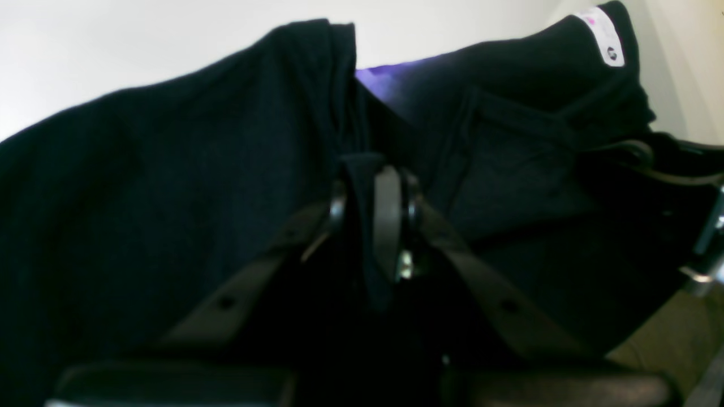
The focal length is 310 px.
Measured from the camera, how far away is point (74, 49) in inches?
5.75

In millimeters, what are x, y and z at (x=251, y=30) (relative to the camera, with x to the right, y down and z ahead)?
(-65, -99, 171)

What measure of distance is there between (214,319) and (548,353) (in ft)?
0.198

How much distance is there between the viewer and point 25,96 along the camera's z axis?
0.448ft

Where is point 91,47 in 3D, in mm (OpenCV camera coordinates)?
(-136, -78, 148)

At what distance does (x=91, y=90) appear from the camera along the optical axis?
0.476ft

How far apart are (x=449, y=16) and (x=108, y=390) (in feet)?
0.824

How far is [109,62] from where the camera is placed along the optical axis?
14.9cm

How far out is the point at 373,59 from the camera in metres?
0.191

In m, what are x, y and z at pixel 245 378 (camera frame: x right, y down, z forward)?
(-0.015, 0.022, 0.038)

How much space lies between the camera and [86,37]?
0.148m

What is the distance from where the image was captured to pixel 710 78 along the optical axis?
12.37 inches

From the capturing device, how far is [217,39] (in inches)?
6.49

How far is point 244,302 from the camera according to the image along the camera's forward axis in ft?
0.202

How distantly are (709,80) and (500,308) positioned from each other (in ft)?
1.451

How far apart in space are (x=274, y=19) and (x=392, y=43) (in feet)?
0.237
